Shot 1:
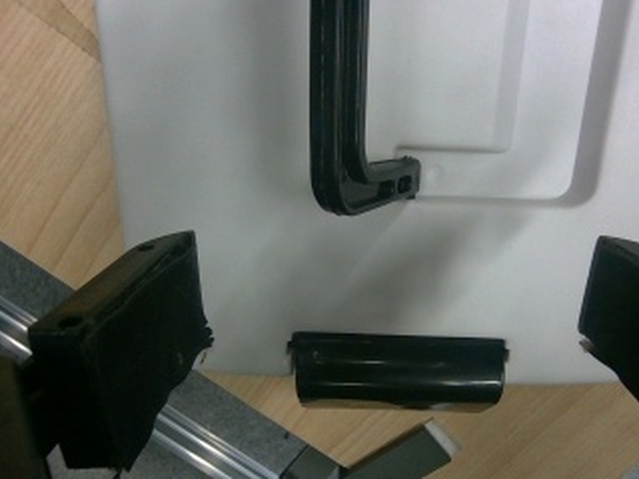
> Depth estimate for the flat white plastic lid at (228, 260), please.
About 13.6 cm.
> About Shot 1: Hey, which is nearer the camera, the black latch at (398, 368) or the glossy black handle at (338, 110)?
The glossy black handle.
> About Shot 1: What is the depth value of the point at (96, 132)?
About 15.2 cm.
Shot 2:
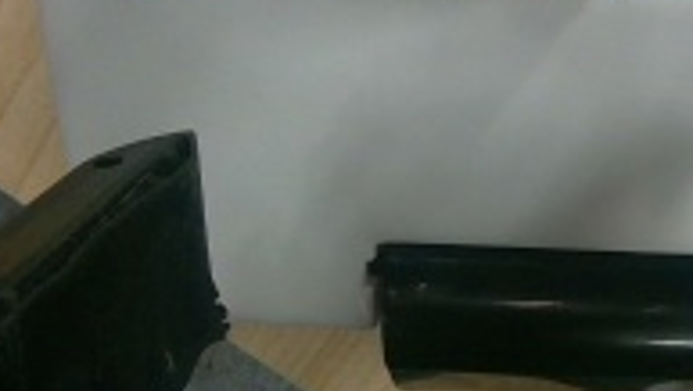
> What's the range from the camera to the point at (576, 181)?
About 12.1 cm.
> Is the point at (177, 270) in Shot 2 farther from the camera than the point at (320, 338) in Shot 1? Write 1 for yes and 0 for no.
0
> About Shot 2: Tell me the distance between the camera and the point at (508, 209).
About 12.5 cm.
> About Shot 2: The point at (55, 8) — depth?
About 12.8 cm.
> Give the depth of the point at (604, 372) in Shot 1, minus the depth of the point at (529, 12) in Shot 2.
2.3 cm.
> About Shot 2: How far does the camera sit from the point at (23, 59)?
About 15.8 cm.
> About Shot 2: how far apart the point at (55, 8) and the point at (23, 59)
About 3.4 cm.
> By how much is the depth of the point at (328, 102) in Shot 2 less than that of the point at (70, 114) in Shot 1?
2.7 cm.
